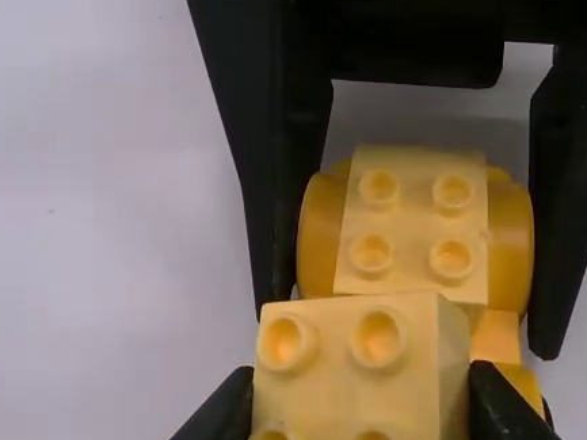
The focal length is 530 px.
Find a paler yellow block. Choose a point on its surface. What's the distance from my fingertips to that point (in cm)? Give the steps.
Where the fingertips would meet: pixel (366, 393), depth ≈ 9.5 cm
Paler yellow block: pixel (359, 436), depth ≈ 7.6 cm
Ahead = object depth − fingertip depth = 7.6 − 9.5 = -1.9 cm
Right of the fingertips ≈ -0.1 cm
Down from the fingertips ≈ -0.1 cm
Total distance = √(ahead² + right² + down²) = √((-1.9)² + (-0.1)² + (-0.1)²) = 1.9 cm
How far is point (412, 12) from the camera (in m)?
0.120
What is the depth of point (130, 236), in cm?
16.3
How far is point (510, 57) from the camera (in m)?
0.194
